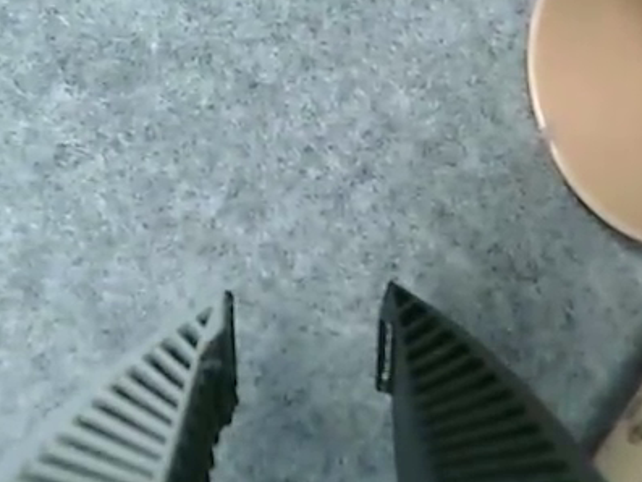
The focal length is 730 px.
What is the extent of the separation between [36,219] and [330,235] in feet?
0.242

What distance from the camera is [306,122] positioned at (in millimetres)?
190

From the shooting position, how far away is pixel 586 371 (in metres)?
0.185

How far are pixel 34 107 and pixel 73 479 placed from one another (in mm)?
126

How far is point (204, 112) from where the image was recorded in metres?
0.189

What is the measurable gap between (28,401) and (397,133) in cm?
11.1

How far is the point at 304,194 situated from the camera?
186 mm

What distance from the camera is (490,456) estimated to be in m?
0.096

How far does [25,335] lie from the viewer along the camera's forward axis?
0.179 m

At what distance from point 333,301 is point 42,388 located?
72mm

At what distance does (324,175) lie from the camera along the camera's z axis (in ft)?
0.618

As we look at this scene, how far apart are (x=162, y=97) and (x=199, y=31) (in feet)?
0.068

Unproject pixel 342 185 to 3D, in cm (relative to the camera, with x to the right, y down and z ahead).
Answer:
(0.5, -1.4, 18.8)

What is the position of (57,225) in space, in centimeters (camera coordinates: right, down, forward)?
(-6.6, -0.4, 18.3)

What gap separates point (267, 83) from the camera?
0.191m

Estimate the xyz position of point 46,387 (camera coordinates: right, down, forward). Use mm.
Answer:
(-65, 34, 177)

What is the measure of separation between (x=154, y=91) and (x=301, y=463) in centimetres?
10.0

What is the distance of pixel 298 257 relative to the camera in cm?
18.6
